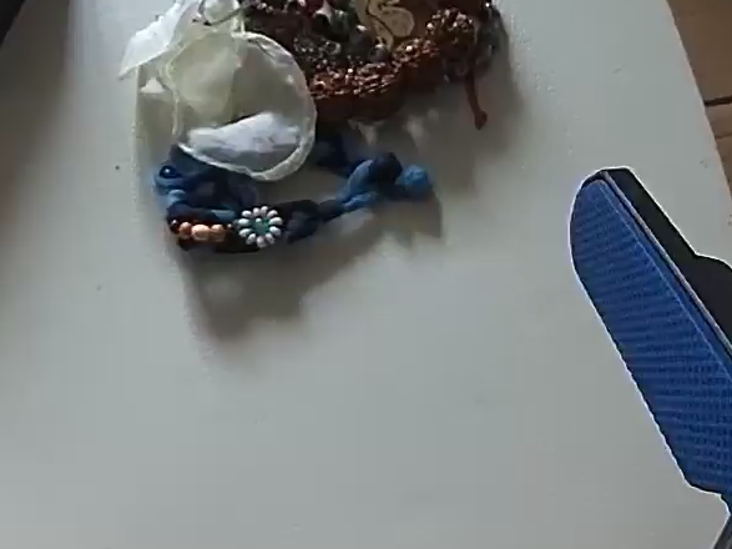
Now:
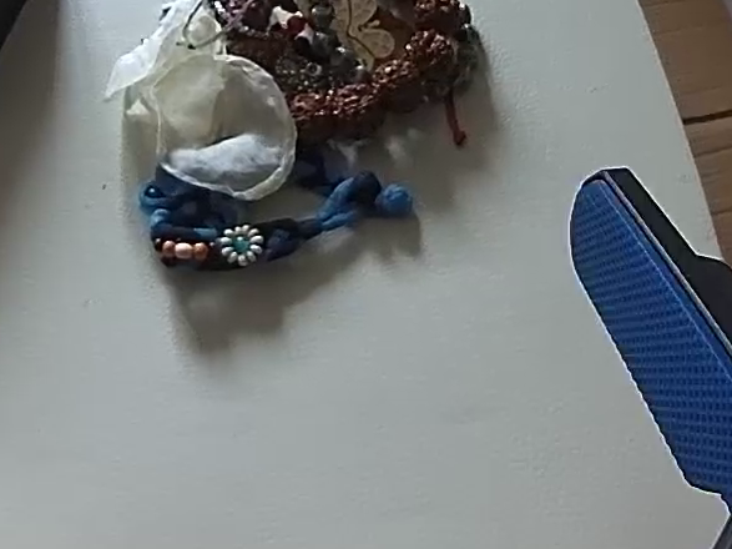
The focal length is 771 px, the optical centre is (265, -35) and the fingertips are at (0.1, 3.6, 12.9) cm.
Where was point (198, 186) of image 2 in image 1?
[215, 166]
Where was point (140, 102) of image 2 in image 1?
[155, 80]
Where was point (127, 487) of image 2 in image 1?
[141, 475]
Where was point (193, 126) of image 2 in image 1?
[210, 105]
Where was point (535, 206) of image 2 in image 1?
[555, 190]
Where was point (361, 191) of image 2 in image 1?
[381, 172]
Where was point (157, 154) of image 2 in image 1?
[173, 133]
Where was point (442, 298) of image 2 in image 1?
[461, 283]
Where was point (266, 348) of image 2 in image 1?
[284, 333]
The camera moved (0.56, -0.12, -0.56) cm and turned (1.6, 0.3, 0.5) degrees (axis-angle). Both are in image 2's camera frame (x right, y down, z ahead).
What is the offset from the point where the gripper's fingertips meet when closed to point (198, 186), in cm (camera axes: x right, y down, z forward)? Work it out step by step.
Match in image 1: (215, 166)
Lens distortion: too large to triangulate
Estimated depth ≈ 24.9 cm
Right of the camera ≈ -2.2 cm
Down from the camera ≈ 7.4 cm
From the fingertips = (right, down, depth) − fingertips = (-2.2, 7.4, 24.9) − (0.1, 3.6, 12.9) = (-2.3, 3.8, 12.0) cm
Would the fingertips close on that exact spot? no
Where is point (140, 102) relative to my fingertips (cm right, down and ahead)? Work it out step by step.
Match in image 1: (155, 80)
Lens distortion: too large to triangulate
Estimated depth ≈ 27.5 cm
Right of the camera ≈ -4.6 cm
Down from the camera ≈ 5.0 cm
From the fingertips = (right, down, depth) − fingertips = (-4.6, 5.0, 27.5) − (0.1, 3.6, 12.9) = (-4.7, 1.4, 14.6) cm
Would the fingertips close on that exact spot? no
